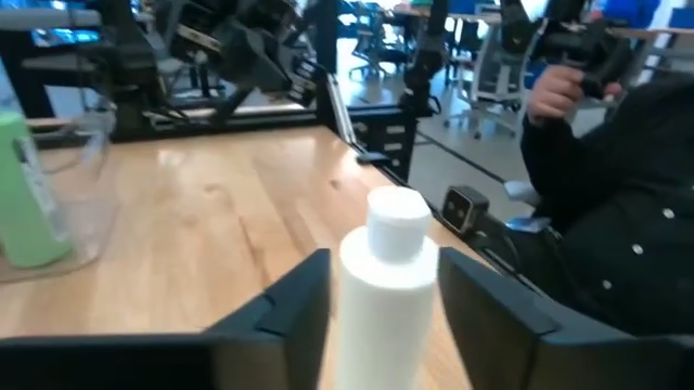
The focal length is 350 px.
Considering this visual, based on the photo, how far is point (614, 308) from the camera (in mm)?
590

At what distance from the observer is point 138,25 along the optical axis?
56.0cm

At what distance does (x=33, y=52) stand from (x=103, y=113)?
0.433m

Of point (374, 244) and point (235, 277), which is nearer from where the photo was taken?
point (374, 244)

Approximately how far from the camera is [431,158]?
2757 millimetres

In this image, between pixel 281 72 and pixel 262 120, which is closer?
pixel 281 72

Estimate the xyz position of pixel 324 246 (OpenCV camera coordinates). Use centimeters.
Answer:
(-2.8, 5.3, 38.7)

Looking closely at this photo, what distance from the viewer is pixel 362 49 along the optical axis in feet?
16.658

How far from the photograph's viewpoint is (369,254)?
15.0 cm

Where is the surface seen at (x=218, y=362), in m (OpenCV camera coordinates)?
(-0.014, 0.017, 0.036)

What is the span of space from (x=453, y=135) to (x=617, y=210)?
271.5 cm

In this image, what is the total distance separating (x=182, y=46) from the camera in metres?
0.349

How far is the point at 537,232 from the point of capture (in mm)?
780

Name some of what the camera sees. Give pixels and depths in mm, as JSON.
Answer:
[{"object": "seated person", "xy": [607, 195], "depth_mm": 703}, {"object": "bottle", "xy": [392, 283], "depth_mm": 139}]

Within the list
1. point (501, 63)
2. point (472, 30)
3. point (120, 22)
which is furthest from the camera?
point (472, 30)

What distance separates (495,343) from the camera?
7.2 cm

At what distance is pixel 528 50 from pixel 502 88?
2701 mm

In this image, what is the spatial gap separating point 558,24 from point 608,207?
0.364m
